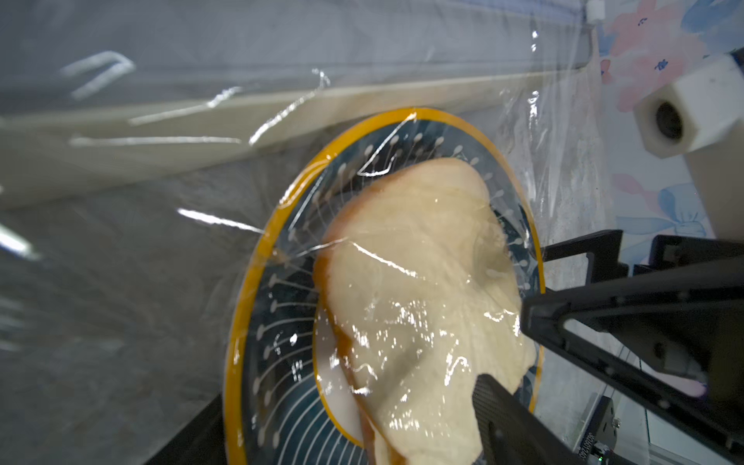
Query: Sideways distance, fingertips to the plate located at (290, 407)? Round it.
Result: 3 centimeters left
